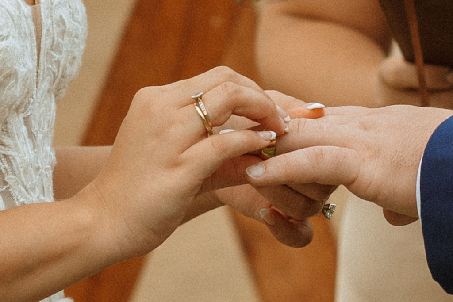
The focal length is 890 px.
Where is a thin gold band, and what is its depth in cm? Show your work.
Pixel: (203, 112)
Endpoints: (195, 94), (211, 135)
Span in the image = sqrt((211 - 195)^2 + (135 - 94)^2) = 44 px
Physical span ≈ 2.2 cm
Depth = focal length * physical span / span in the image = 890 * 2.2 / 44 = 44.5 cm
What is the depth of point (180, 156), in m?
0.444
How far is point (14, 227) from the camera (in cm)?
44.0
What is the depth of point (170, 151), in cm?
44.3
